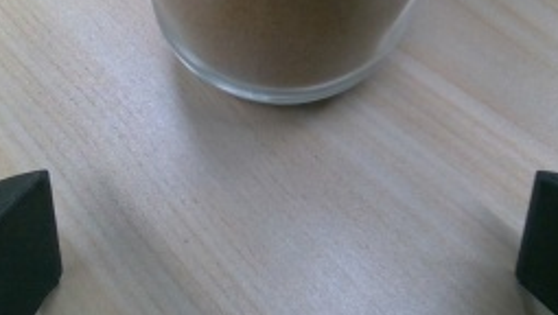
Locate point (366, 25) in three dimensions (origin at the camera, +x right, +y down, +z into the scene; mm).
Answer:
(23, -35, 127)

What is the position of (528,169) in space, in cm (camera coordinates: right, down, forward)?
(7.4, 0.4, 14.7)

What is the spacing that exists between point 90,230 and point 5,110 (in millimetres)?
52

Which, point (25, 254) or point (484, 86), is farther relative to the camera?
point (484, 86)

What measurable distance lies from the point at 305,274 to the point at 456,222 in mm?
46

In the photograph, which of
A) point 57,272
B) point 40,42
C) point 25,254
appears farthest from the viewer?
point 40,42

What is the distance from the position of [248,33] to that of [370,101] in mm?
50

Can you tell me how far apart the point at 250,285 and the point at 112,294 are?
36 millimetres

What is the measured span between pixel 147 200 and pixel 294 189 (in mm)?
42

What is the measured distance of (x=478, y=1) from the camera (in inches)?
6.97

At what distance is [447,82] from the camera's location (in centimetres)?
15.9

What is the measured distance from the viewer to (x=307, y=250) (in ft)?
0.428

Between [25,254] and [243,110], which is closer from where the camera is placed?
[25,254]

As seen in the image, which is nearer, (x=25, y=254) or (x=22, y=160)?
(x=25, y=254)

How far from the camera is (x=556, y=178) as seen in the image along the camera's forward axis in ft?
0.308

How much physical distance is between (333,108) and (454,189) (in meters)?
0.043

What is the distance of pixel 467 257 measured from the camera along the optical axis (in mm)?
133

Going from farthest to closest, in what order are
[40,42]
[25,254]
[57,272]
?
[40,42] > [57,272] > [25,254]

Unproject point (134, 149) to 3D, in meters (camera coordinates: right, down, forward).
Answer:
(-0.044, -0.002, 0.141)

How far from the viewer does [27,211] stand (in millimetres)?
82

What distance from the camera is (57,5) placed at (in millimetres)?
165

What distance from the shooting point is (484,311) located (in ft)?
0.416

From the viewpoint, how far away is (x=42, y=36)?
0.158 m
